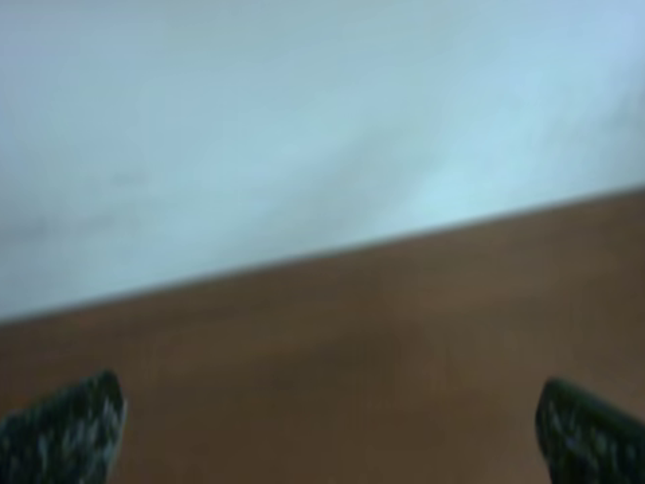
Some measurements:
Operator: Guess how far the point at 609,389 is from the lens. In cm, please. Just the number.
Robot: 44.5
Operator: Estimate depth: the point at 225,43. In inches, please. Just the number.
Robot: 16.7
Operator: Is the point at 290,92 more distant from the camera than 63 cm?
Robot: no
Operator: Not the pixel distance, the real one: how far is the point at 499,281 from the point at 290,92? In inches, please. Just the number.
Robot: 13.9
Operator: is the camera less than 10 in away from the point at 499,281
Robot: no
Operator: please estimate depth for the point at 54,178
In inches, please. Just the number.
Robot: 18.7
